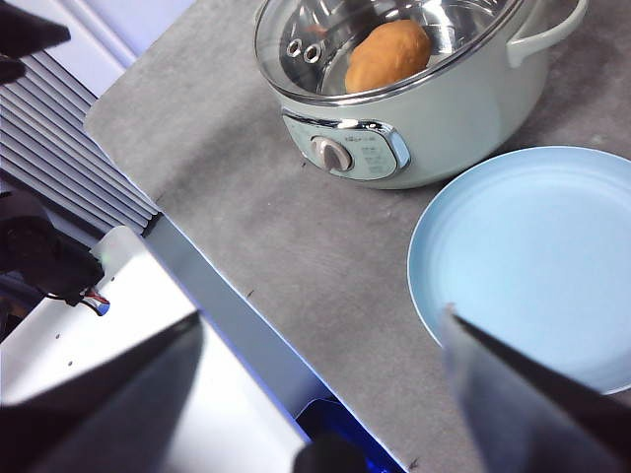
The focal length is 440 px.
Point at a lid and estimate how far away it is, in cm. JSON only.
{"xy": [306, 41], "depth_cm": 44.6}
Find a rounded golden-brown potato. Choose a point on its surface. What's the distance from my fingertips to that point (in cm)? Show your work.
Where the fingertips would meet: pixel (323, 320), depth ≈ 13.4 cm
Rounded golden-brown potato: pixel (395, 51), depth ≈ 38.1 cm
Ahead = object depth - fingertip depth = 38.1 - 13.4 = 24.7 cm
Right of the fingertips ≈ 6.2 cm
Down from the fingertips ≈ -18.3 cm
Total distance = √(ahead² + right² + down²) = √(24.7² + 6.2² + (-18.3)²) = 31.4 cm
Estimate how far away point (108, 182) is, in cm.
155.7
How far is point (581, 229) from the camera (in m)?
0.346
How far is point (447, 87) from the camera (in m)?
0.318
